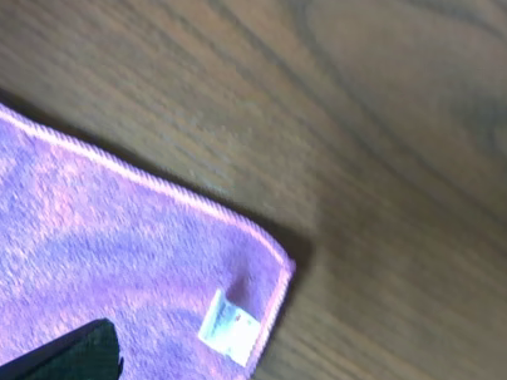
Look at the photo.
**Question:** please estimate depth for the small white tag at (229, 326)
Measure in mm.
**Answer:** Roughly 185 mm from the viewpoint.

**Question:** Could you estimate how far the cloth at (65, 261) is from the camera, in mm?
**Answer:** Somewhere near 180 mm.

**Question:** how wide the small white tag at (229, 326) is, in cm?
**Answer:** roughly 2.6 cm

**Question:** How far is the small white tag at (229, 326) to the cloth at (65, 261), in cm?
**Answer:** ~7.8 cm

